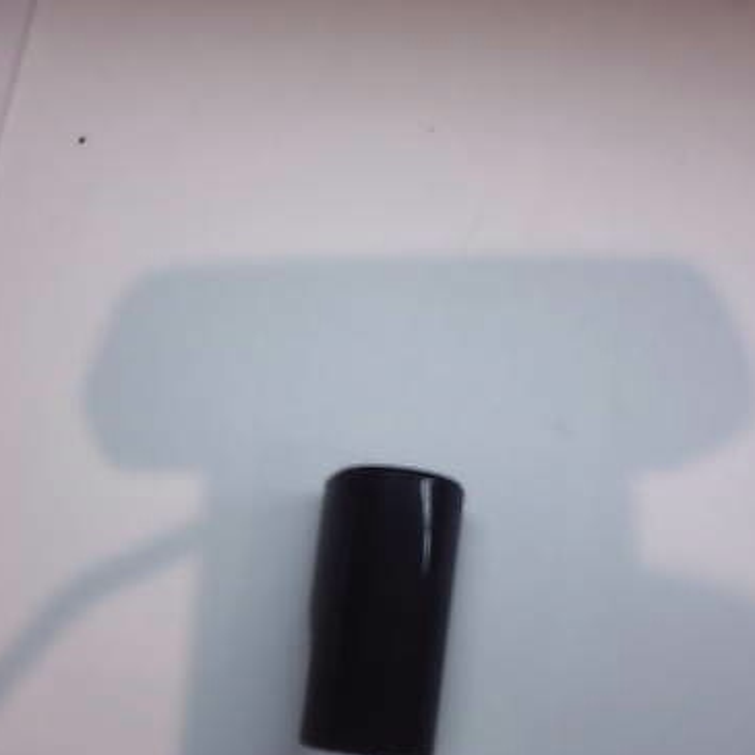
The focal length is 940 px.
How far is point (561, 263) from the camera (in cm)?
12.1
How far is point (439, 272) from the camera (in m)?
0.123
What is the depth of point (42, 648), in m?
0.118
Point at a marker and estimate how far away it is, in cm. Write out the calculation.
Location: (389, 522)
Opposite edges: (303, 726), (433, 741)
Size in pixels = sqrt((433 - 303)**2 + (741 - 726)**2) = 131 px
Real size ~ 1.4 cm
Depth = focal length * real size / size in pixels = 940 * 1.4 / 131 = 10.0 cm
